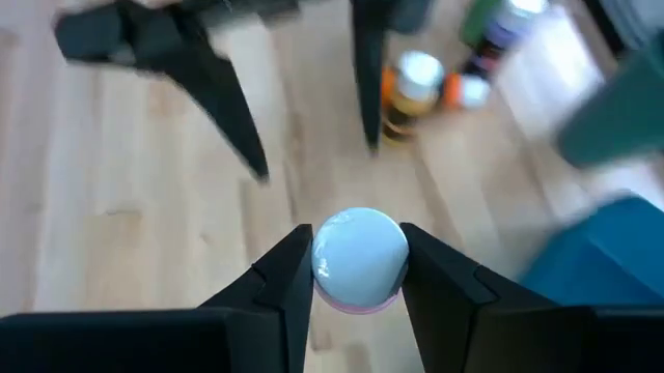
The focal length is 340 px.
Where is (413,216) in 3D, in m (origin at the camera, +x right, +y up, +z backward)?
(0.075, -0.029, -0.302)

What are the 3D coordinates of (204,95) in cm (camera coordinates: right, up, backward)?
(-5.9, 4.1, -15.8)

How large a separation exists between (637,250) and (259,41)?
1.293ft

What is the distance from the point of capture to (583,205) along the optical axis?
0.304 m

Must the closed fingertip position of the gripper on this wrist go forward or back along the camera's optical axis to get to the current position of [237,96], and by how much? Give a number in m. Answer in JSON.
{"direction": "forward", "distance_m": 0.055}

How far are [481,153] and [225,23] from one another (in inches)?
10.07

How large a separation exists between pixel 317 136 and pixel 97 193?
0.211 metres

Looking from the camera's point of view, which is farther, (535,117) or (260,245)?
(535,117)

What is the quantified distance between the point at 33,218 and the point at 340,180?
0.914 feet

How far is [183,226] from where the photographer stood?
298 mm

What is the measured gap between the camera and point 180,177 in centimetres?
31.3

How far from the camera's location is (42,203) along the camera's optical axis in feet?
1.000

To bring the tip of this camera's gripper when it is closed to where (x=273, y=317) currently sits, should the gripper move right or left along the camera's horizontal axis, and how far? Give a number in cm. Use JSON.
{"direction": "left", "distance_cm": 2.0}

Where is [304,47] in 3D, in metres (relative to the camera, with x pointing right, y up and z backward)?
(-0.027, 0.147, -0.362)

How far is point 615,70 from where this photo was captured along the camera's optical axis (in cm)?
24.8

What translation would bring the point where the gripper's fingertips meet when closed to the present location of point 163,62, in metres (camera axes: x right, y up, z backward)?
(-0.083, 0.072, -0.038)

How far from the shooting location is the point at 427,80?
0.232m

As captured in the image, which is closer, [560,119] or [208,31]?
[208,31]

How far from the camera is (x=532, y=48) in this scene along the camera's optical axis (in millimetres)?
361

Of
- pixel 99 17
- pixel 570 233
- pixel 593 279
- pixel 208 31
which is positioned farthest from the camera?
pixel 593 279

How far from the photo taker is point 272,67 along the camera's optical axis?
35.3cm

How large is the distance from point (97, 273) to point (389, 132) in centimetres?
28.2

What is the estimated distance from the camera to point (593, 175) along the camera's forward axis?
1.027 feet

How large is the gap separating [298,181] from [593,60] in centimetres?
33.9

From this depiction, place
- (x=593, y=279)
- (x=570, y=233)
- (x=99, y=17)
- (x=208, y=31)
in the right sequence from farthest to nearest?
(x=593, y=279) > (x=570, y=233) > (x=208, y=31) > (x=99, y=17)

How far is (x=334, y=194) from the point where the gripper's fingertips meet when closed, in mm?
199
